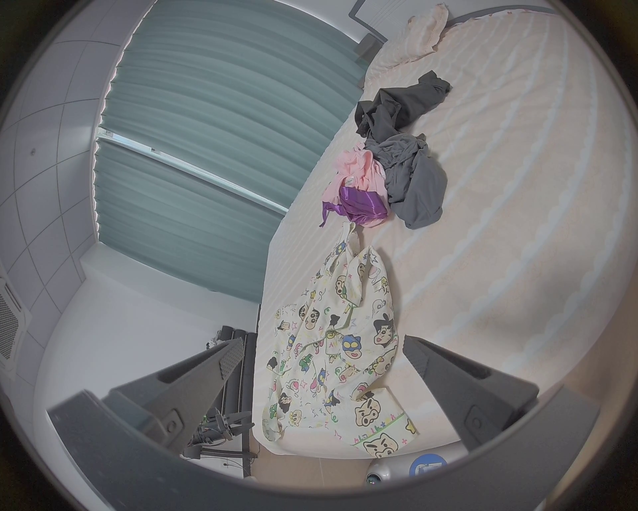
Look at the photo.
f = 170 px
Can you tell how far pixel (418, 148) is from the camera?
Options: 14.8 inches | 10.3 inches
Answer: 10.3 inches
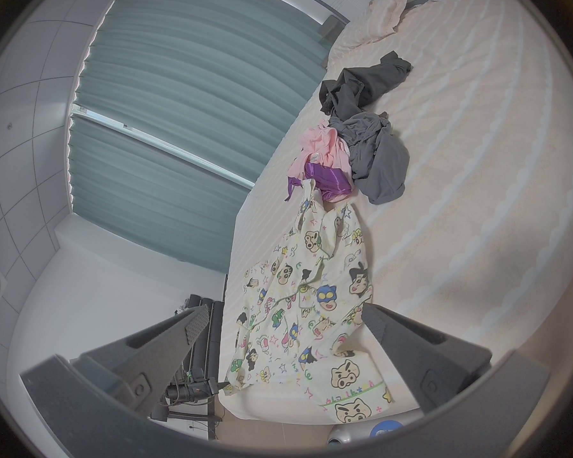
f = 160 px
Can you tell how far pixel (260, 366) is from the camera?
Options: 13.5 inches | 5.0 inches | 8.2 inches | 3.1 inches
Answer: 13.5 inches
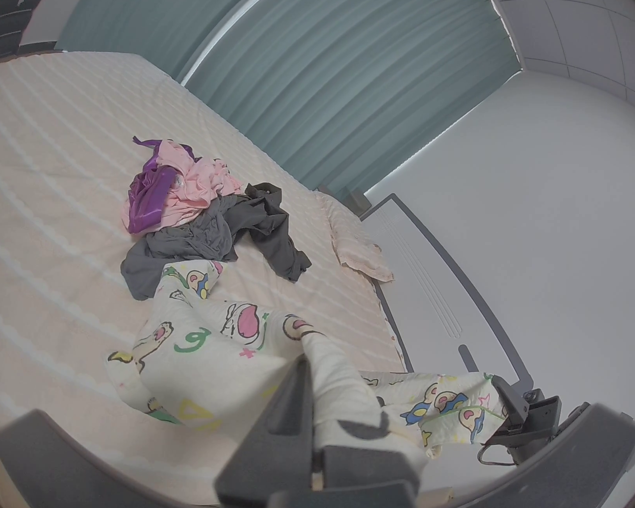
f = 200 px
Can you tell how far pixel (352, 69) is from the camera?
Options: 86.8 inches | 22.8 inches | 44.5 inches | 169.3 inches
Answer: 44.5 inches
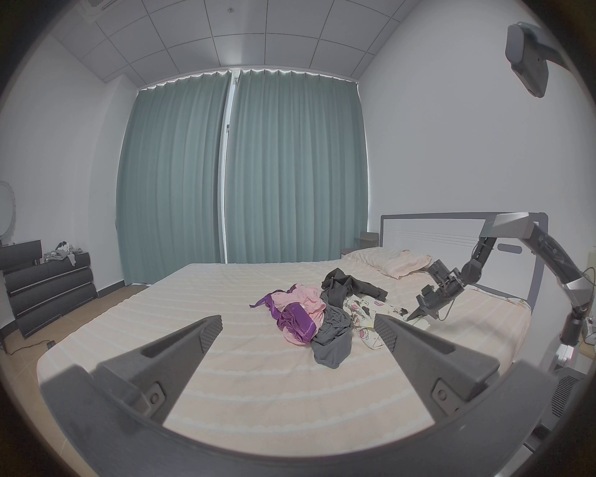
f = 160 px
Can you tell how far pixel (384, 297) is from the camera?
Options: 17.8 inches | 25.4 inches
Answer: 25.4 inches
